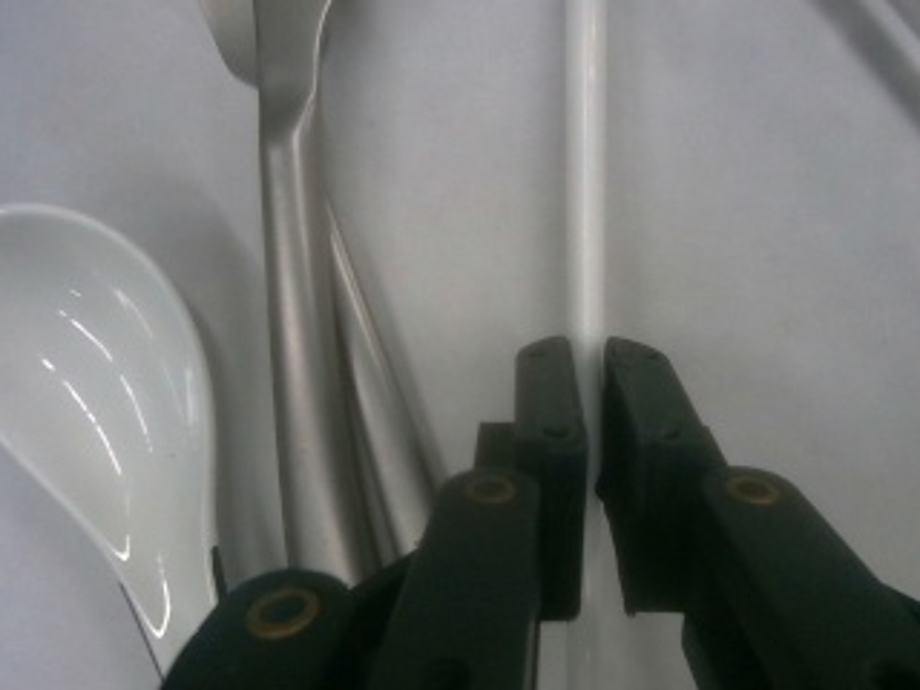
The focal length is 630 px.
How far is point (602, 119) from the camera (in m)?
0.125
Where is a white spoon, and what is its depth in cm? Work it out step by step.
Pixel: (64, 337)
Opposite edges: (30, 470), (199, 346)
Span in the image = √((199 − 30)² + (470 − 346)²) = 210 px
Physical span ≈ 3.9 cm
Distance from the camera = focal length × physical span / span in the image = 630 × 3.9 / 210 = 11.7 cm
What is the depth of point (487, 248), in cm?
12.5
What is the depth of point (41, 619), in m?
0.124
